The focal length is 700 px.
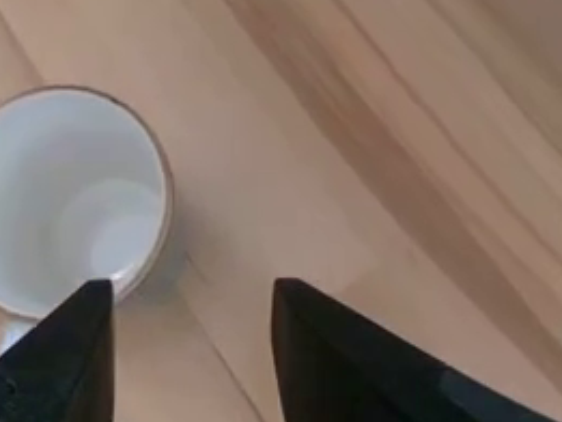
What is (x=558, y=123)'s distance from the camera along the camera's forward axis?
1.279ft

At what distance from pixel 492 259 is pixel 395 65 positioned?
0.369ft

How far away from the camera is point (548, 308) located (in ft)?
1.22

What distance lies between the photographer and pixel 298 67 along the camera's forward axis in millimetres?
395

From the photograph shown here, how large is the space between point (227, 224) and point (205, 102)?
0.233 feet

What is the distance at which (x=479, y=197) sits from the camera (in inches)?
15.06

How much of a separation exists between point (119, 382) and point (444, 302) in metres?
0.17

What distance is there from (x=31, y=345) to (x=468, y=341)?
12.51 inches

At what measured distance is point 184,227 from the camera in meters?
0.38

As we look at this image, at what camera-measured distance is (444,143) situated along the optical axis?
38.7 centimetres

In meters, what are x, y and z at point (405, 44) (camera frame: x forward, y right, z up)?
(0.398, 0.065, 0.091)

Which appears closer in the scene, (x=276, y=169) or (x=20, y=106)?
(x=20, y=106)

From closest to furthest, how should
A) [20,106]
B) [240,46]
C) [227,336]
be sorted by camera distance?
[20,106], [227,336], [240,46]

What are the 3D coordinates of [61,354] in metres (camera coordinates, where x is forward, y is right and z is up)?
(0.075, -0.024, -0.016)

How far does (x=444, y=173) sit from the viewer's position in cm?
38.5

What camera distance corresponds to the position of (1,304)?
0.26m

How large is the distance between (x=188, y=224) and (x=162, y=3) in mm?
133

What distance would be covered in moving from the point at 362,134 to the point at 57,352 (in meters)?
0.33

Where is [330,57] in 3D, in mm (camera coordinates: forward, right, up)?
(396, 25, 85)

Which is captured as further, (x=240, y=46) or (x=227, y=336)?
(x=240, y=46)

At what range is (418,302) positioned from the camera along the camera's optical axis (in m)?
0.37

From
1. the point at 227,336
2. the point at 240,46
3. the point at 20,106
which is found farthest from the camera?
the point at 240,46
